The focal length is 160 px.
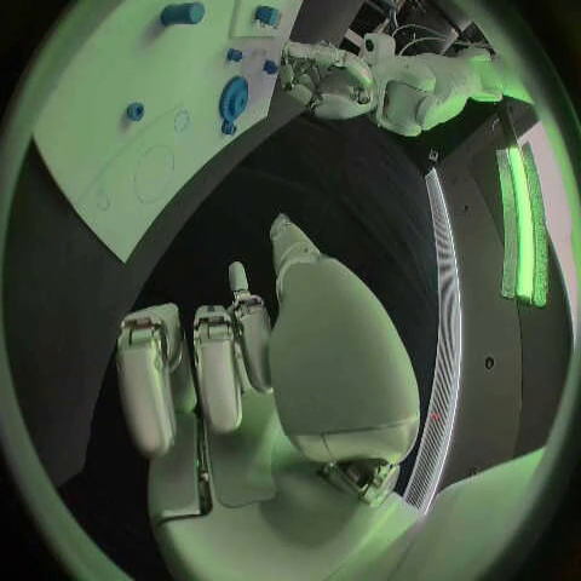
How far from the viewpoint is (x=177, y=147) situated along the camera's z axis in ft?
0.50

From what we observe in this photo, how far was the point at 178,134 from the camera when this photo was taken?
14.2 centimetres

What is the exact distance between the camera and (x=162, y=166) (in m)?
0.15
